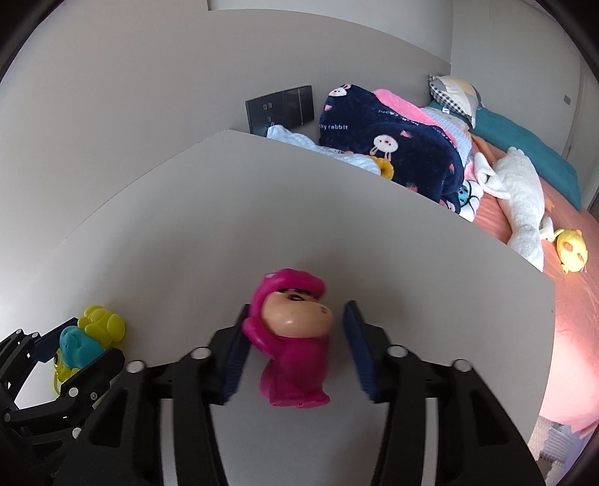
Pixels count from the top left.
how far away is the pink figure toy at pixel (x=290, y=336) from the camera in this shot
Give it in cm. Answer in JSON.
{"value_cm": 8.9}
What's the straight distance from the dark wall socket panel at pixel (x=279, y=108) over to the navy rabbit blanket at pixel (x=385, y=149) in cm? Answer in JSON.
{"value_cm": 21.2}
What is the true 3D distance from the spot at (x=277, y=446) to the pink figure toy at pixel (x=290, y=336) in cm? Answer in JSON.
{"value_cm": 6.1}
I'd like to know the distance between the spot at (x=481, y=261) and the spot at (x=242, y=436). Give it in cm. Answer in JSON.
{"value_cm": 20.2}
